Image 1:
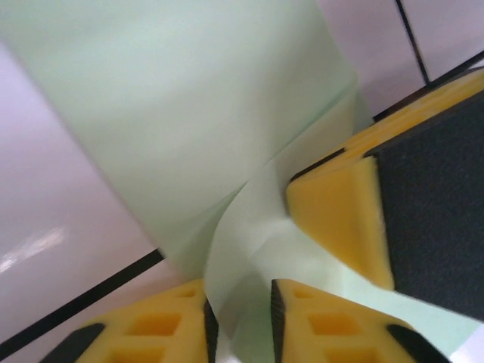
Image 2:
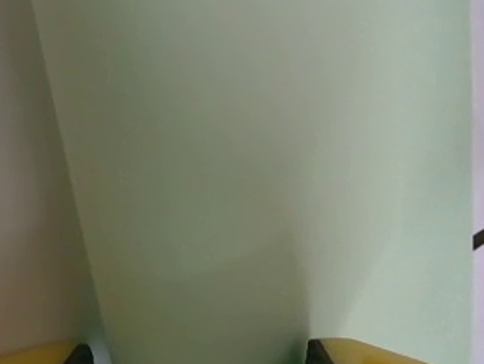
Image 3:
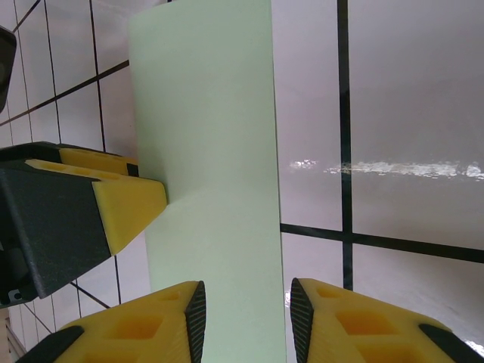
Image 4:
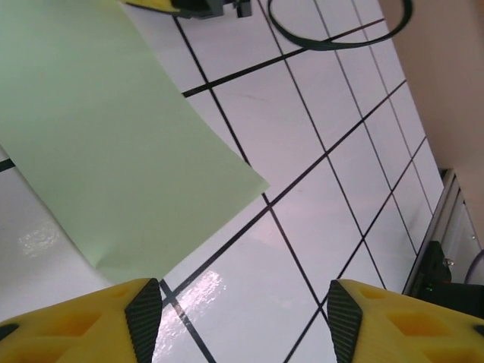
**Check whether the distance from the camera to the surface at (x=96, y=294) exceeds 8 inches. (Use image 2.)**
No

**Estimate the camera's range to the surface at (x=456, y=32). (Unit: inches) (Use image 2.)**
It's about 4.8 inches away.

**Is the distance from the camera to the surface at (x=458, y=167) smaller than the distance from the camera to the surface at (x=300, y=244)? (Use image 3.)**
Yes

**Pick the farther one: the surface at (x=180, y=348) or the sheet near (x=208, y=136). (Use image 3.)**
Looks like the sheet near (x=208, y=136).

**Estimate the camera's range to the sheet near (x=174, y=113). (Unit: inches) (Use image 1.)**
The sheet near (x=174, y=113) sits about 3.6 inches away.

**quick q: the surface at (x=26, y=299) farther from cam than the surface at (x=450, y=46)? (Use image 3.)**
Yes

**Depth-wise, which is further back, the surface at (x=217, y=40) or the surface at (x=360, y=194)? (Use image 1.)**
The surface at (x=217, y=40) sits farther back.

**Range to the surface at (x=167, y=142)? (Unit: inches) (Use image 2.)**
3.3 inches from the camera.

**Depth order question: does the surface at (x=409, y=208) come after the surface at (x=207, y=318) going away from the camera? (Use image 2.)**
Yes

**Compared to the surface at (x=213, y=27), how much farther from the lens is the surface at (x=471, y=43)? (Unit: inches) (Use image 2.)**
Roughly 1.8 inches.

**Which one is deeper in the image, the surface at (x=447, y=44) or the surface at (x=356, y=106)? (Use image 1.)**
the surface at (x=447, y=44)

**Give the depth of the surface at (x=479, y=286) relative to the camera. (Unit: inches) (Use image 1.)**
Looks like 2.5 inches.

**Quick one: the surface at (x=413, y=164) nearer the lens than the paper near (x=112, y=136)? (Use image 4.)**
No

